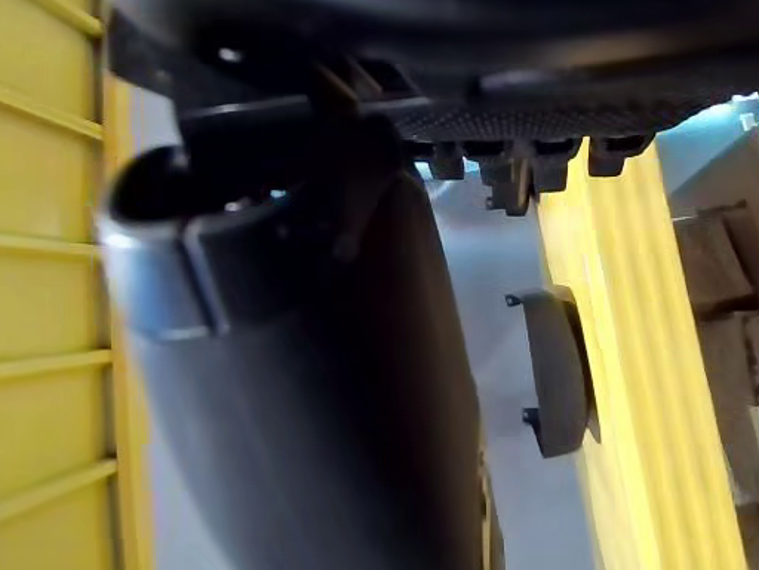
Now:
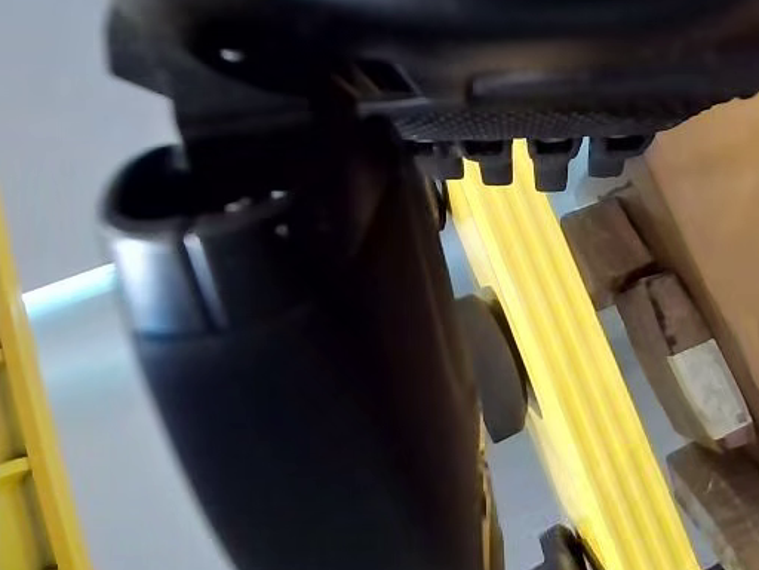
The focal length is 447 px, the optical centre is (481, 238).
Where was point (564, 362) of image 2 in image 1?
[652, 410]
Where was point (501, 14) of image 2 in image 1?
on the gripper
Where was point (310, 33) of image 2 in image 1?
on the gripper
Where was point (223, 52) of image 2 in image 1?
on the gripper
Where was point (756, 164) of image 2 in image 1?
out of view
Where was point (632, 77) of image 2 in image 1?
on the gripper
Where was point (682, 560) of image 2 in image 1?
out of view
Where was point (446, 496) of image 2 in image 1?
on the gripper
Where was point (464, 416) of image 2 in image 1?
on the gripper
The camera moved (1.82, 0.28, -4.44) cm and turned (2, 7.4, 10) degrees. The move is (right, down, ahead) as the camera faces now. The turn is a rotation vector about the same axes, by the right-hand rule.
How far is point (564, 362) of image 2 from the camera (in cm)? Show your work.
Same point in image 1: (652, 410)
Lens distortion: small
With the camera's turn undone = (652, 410) rotated by (-2, -7.4, -10) degrees = (618, 394)
Parallax in x = 618 - 564 = 54 px
Pixels from centre = 618 - 481 = 137 px
Depth = (focal length × move right - pixels from centre × move ahead) / parallax = (447 × 1.82 - 137 × (-4.44)) / 54 = (813.54 - (-608.28)) / 54 = 1421.82 / 54 = 26.3 cm
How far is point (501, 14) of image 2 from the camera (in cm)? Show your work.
Same point in image 1: it moves with the camera, so can't triangulate
Estimated depth ≈ 4.9 cm
